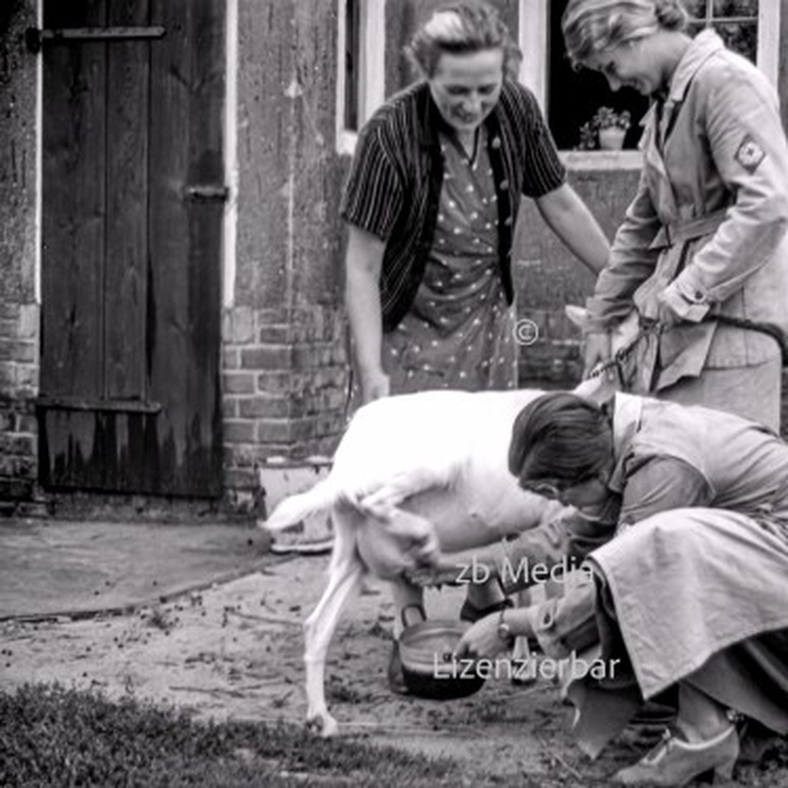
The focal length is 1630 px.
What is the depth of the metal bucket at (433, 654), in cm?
407.0
